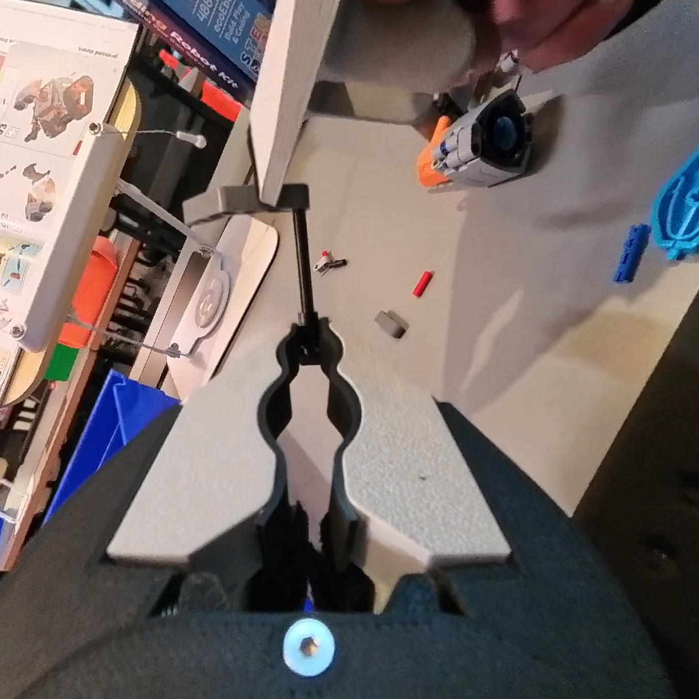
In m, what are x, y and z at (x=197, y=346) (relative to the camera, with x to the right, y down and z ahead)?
(-0.189, -0.003, 0.481)

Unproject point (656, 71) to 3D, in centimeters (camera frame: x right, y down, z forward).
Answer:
(13.4, -12.2, 20.0)

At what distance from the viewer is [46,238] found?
34.1 centimetres

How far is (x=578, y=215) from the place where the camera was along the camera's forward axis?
203 millimetres

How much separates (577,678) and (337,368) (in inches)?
2.87

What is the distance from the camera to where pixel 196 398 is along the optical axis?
93 millimetres

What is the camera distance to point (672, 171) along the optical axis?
0.181m

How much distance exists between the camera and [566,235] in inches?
8.03

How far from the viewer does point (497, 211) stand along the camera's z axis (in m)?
0.236

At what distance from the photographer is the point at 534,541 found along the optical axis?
6.7 cm

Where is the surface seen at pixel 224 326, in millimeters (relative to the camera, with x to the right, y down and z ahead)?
(-142, -25, 441)

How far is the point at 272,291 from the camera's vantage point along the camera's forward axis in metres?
0.394

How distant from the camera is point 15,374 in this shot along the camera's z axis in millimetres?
333

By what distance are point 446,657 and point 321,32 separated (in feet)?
0.453

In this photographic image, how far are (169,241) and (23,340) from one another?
1.249 m

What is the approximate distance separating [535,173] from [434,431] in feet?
0.632
